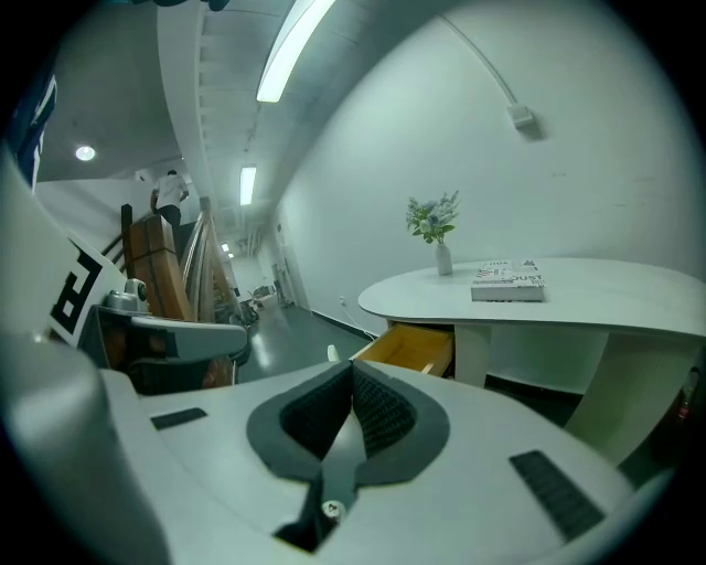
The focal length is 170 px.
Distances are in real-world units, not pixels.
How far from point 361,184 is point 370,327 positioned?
1250 millimetres

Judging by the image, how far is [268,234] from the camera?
4.00 meters

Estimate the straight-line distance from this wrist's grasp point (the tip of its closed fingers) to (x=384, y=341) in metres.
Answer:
0.49

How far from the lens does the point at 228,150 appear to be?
1.46 m

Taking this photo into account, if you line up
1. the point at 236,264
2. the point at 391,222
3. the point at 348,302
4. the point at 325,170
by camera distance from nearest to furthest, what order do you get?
1. the point at 391,222
2. the point at 325,170
3. the point at 348,302
4. the point at 236,264

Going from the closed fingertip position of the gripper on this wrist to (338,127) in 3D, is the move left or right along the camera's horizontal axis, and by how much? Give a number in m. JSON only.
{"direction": "left", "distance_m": 0.129}

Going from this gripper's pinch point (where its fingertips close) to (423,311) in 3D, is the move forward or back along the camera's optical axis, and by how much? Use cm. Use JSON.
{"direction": "forward", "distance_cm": 27.1}

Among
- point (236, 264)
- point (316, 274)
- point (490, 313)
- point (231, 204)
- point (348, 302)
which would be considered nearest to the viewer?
point (490, 313)

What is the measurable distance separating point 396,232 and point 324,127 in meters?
1.28

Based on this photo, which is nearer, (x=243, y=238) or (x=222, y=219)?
(x=222, y=219)

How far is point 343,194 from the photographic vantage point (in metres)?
1.33

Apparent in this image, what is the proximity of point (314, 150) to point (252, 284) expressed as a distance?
4013mm

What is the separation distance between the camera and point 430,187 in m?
0.77

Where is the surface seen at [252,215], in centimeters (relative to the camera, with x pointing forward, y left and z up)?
(322.1, 225.9, 142.7)

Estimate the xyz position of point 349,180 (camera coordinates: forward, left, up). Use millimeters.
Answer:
(1227, 40, 805)

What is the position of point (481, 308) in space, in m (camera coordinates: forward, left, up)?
(0.306, -0.275, -0.061)

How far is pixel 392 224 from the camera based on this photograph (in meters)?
1.05

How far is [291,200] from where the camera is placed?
88.61 inches

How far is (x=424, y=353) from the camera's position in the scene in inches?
20.94

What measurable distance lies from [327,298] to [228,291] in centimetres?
147.8

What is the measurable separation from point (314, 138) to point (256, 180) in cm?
150.3

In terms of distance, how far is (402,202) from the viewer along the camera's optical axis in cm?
93.8

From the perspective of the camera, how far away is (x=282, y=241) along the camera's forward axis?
3.12 m

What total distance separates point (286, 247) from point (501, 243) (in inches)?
124.71

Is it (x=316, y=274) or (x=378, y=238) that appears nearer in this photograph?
(x=378, y=238)

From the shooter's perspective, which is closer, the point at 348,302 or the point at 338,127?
the point at 338,127

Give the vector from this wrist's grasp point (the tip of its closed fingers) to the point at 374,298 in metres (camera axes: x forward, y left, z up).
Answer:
(0.470, -0.078, -0.011)
